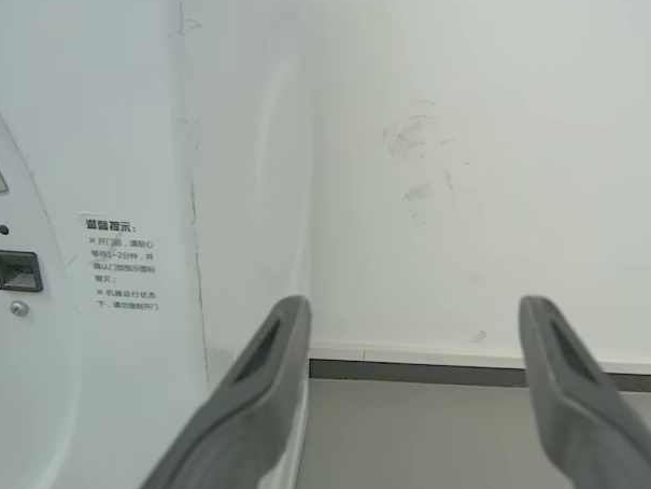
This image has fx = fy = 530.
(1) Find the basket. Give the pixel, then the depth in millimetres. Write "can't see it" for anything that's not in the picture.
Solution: can't see it
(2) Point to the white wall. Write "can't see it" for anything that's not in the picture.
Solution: (528, 115)
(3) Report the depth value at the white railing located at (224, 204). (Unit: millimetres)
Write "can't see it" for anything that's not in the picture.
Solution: can't see it
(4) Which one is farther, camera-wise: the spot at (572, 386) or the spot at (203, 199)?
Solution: spot at (203, 199)
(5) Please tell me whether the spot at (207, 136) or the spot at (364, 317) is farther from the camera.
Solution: spot at (364, 317)
